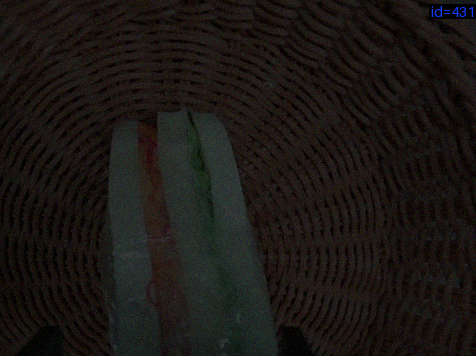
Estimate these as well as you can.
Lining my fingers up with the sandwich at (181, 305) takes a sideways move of 0.2 inches right.
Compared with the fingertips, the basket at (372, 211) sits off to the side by 3.7 inches right.
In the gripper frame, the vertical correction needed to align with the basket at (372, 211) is 1.7 inches up.
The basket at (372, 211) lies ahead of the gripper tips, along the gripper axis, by 1.7 inches.
